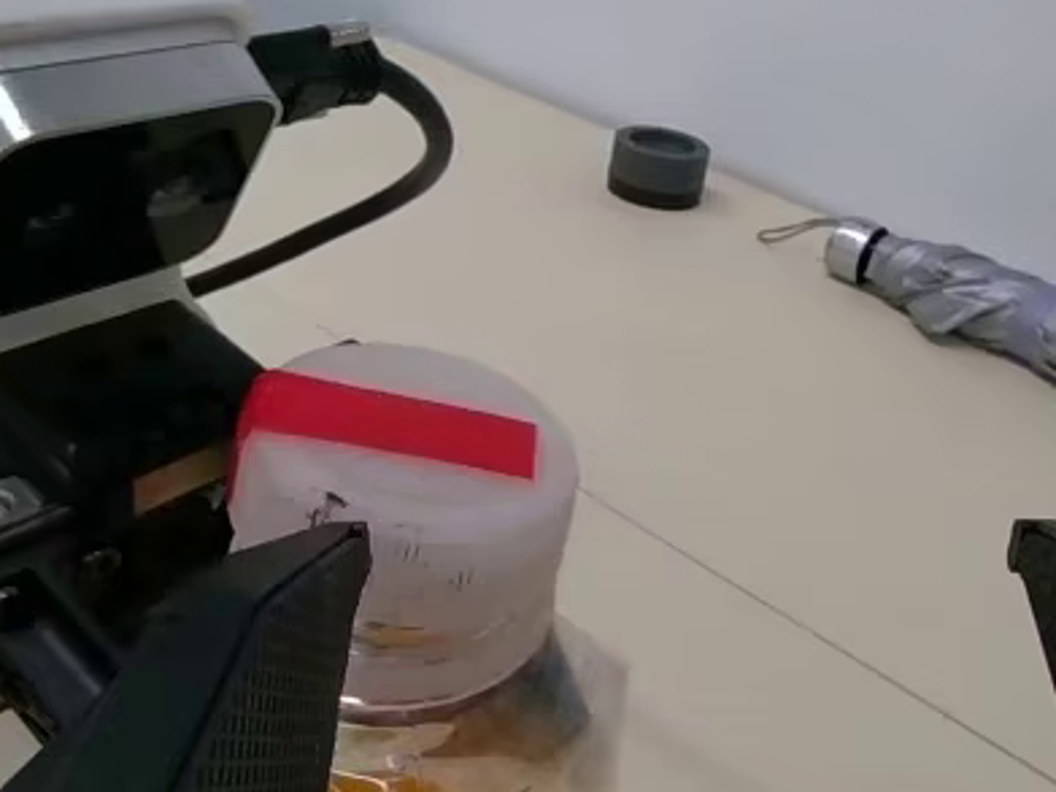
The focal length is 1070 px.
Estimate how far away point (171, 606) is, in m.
0.077
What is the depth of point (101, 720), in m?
0.066
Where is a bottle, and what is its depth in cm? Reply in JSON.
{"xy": [473, 763], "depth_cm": 14.0}
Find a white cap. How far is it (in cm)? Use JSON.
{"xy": [468, 541], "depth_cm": 12.6}
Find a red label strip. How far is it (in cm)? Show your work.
Pixel: (287, 401)
Edges: (247, 404), (536, 443)
Apparent span = √((536 − 247)² + (443 − 404)²) = 292 px
Physical span ≈ 3.8 cm
Distance = focal length × physical span / apparent span = 1070 × 3.8 / 292 = 13.9 cm
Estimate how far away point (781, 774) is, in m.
0.306
